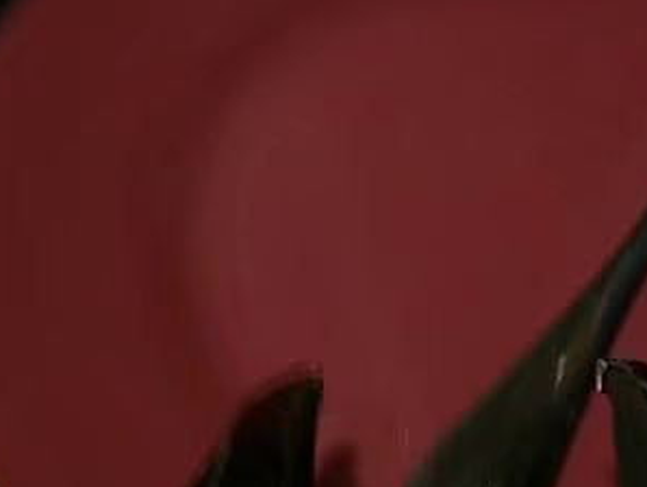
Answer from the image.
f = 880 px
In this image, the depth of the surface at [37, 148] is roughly 139 mm.
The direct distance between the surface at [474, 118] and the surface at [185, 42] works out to 57 mm.
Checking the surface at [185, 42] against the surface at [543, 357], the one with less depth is the surface at [543, 357].
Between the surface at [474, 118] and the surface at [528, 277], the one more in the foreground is the surface at [528, 277].
